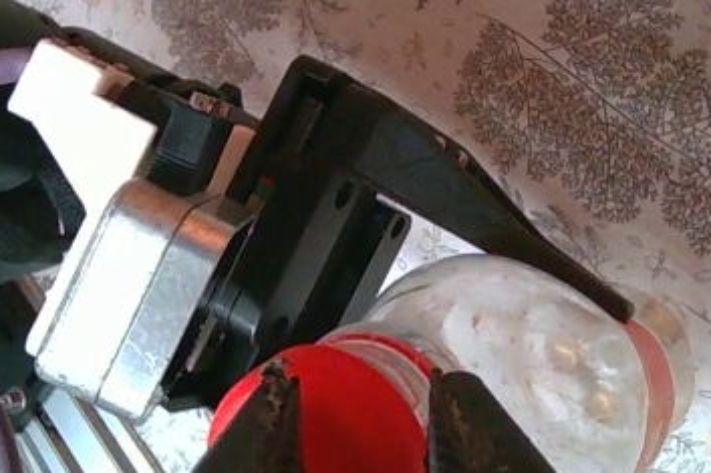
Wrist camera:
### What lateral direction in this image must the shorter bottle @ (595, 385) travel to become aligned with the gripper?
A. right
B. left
B.

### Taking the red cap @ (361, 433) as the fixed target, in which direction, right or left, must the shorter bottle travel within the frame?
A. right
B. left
B.

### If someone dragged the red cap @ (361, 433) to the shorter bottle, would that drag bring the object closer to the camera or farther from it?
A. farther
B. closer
A.

